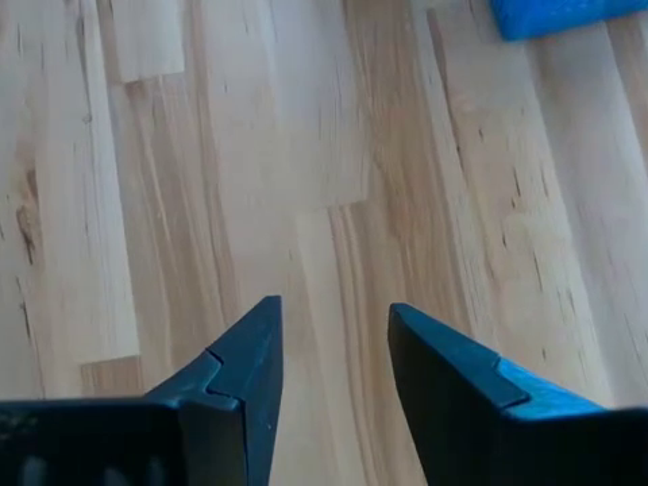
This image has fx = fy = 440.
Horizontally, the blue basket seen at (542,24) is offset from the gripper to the right.
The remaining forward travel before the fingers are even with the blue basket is fourteen centimetres.
